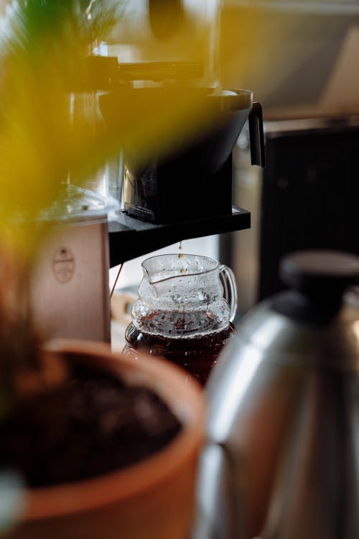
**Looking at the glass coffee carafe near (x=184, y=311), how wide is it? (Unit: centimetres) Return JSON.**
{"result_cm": 11.5}

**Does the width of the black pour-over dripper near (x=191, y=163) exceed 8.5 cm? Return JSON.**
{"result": true}

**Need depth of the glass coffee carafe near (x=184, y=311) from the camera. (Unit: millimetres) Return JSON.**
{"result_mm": 1076}

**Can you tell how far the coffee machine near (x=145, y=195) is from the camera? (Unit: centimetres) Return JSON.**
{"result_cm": 103.7}

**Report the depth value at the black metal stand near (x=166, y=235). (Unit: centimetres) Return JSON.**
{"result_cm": 102.6}

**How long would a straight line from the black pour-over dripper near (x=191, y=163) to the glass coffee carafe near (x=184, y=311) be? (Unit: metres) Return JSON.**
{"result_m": 0.162}

